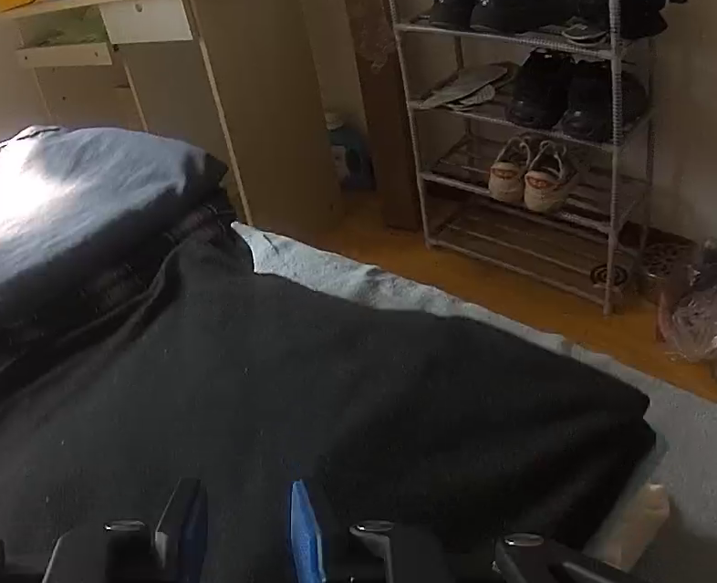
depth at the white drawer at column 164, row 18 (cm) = 121
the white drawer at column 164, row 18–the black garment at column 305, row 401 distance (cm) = 117
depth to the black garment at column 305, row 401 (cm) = 24
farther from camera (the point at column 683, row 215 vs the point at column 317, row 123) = point at column 317, row 123
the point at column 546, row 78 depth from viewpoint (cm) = 111
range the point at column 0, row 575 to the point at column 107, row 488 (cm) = 18
